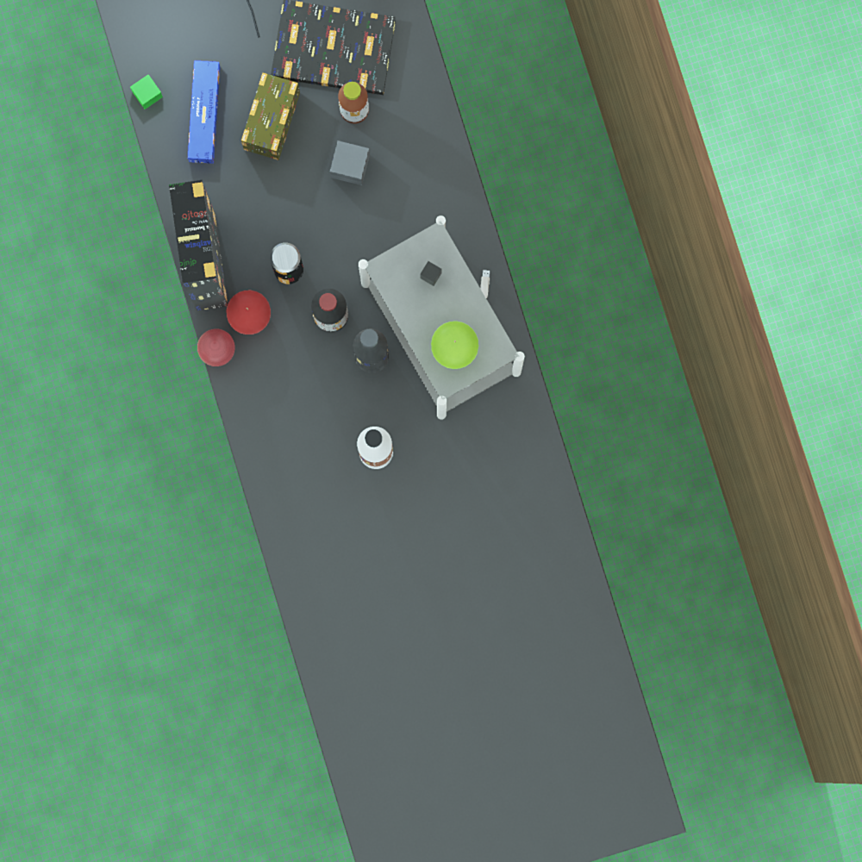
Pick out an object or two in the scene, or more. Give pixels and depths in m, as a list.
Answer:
- can [286, 263]: 5.220 m
- block [146, 91]: 5.351 m

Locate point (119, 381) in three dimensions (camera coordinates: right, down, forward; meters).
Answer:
(-0.623, -0.099, 5.962)

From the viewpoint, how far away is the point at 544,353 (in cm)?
596.7

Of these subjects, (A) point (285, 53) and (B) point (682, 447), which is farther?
(B) point (682, 447)

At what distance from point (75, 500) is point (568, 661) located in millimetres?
1188

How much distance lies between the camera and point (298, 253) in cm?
522.4

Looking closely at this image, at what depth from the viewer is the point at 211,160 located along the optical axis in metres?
5.35

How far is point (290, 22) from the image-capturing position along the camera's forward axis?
5.38m

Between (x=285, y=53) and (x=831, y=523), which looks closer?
(x=285, y=53)

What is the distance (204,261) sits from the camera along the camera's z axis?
504.7cm

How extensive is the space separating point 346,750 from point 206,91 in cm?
120.2

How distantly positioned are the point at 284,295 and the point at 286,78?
15.51 inches

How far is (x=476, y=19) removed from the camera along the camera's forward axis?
19.832 feet

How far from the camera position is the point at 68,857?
5.86 metres

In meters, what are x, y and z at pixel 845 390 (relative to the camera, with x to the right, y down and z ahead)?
(0.827, -0.080, 5.958)

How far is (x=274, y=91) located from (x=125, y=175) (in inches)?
30.72

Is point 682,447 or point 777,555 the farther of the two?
point 682,447

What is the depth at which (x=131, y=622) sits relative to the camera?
590.7cm
